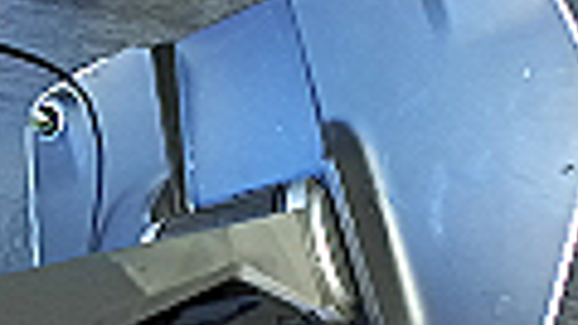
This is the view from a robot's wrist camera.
[request] Is the camera closer to the point at (12, 162) than to the point at (172, 12)? Return a boolean.
[reply] false
[request] Is the camera closer to the point at (157, 16) than to the point at (7, 123)? Return a boolean.
[reply] true
[request] So how far away from us is the point at (26, 31) in this picture? A rough figure will do. Reply in plain English.
[reply] It's about 953 mm away.
[request] Given 2000 mm, is the point at (31, 31) nearer the camera than that? Return a boolean.
[reply] true
[request] Camera-to-point at (17, 167) range? A rough figure will do. Reply in plain English.
[reply] Approximately 949 mm.
